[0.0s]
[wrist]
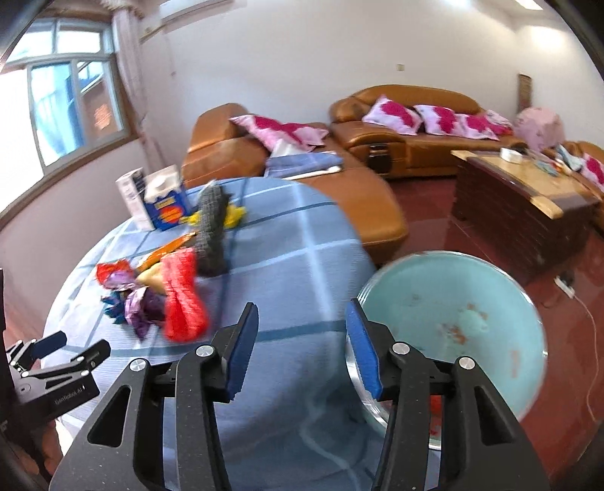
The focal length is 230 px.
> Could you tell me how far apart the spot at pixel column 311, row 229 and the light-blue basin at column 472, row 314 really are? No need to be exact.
roughly 26 centimetres
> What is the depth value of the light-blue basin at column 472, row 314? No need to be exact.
I'd say 25 centimetres.
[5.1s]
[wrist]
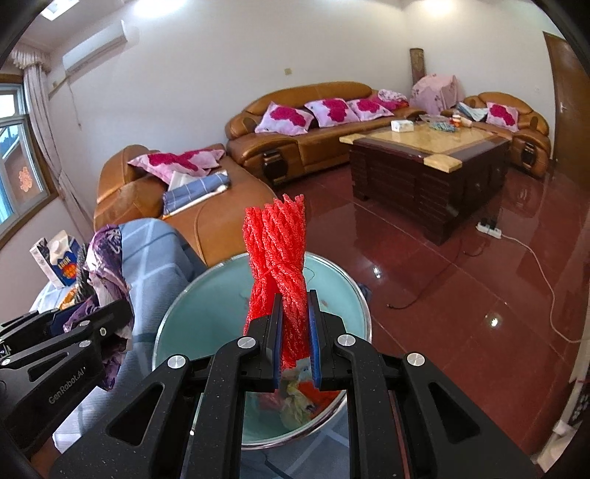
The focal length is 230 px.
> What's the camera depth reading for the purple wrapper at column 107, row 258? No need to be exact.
Somewhere near 14 centimetres.
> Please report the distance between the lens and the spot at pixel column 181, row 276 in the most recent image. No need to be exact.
It's roughly 28 centimetres from the lens.
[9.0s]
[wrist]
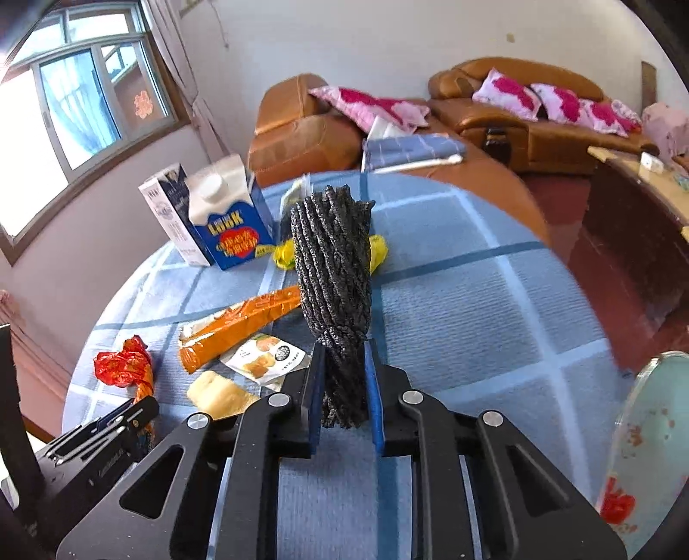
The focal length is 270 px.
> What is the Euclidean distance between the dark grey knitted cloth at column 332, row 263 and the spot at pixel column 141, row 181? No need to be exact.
Roughly 188 centimetres.
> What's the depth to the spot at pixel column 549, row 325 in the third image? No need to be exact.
13 centimetres from the camera.
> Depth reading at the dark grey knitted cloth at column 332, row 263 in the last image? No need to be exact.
I'd say 12 centimetres.
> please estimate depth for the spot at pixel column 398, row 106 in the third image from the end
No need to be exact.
Its depth is about 179 centimetres.
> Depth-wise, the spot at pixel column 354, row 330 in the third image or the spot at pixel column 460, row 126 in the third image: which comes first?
the spot at pixel column 354, row 330 in the third image
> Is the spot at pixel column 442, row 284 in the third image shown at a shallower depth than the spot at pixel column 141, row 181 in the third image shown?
yes
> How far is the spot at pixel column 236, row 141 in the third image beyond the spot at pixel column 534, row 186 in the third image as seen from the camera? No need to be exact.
85 centimetres more distance.
